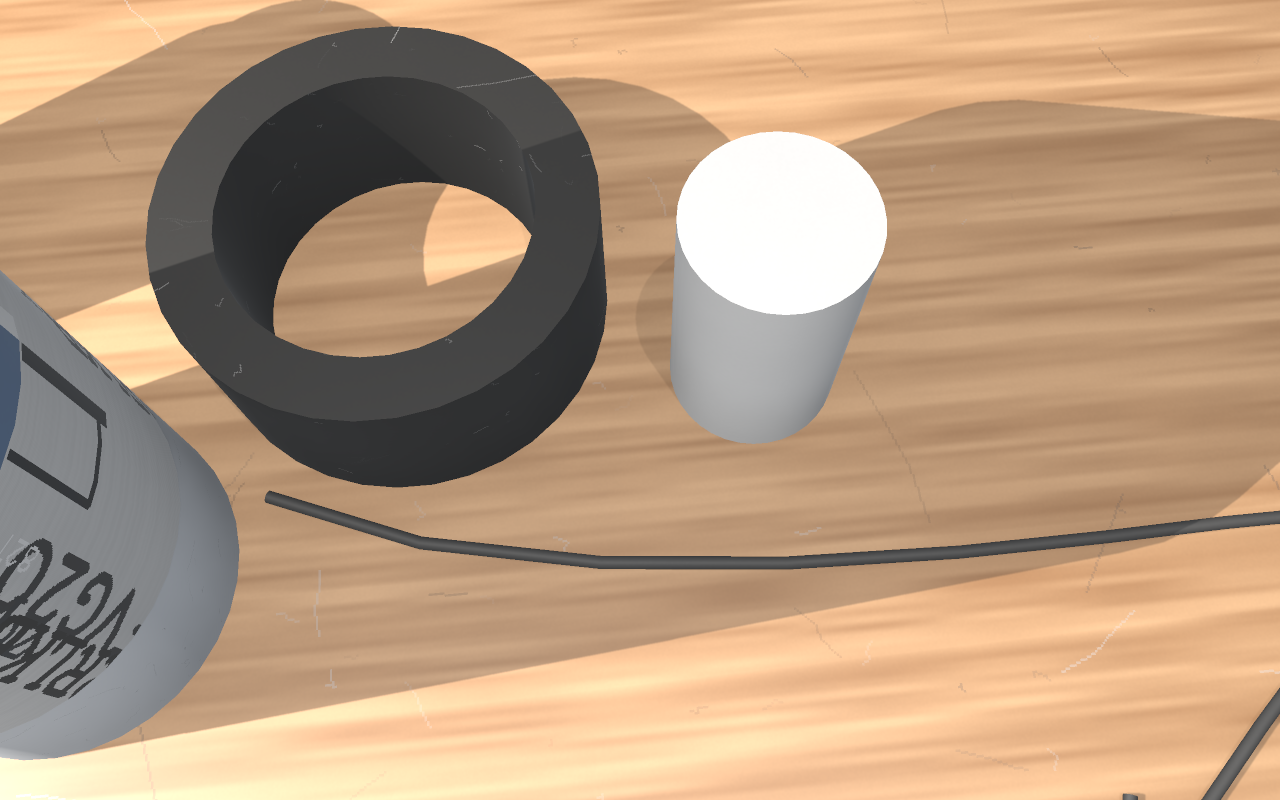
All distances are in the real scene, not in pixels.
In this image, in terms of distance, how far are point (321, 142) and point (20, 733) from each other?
0.157 meters

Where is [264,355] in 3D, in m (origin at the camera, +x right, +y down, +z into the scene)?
(-0.084, -0.010, 0.260)

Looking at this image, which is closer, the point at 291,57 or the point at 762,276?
the point at 762,276

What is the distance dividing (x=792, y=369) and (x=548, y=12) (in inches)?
6.28

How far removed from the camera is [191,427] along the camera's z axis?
12.01 inches

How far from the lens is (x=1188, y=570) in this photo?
0.949 feet

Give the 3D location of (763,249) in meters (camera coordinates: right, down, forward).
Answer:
(0.025, -0.031, 0.237)

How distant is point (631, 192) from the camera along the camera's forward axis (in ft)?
1.085

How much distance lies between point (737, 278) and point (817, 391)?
0.057 m

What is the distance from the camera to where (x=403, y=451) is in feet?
0.900

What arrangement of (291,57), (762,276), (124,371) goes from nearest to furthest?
(762,276) < (291,57) < (124,371)

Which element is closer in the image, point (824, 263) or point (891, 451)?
point (824, 263)

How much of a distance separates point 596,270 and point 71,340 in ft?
0.377

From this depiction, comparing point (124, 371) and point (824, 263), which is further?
point (124, 371)

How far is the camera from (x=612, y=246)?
0.324 m

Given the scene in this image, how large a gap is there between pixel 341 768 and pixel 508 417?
91mm

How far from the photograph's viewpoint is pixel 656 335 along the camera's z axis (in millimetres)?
314

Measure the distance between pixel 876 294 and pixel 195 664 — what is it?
7.81 inches

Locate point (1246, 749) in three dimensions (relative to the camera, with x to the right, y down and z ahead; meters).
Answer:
(0.141, 0.081, 0.270)

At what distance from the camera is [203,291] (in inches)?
10.47

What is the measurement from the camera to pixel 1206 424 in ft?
0.996

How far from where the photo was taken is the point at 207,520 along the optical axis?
272 millimetres

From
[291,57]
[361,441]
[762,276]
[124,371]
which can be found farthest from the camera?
[124,371]
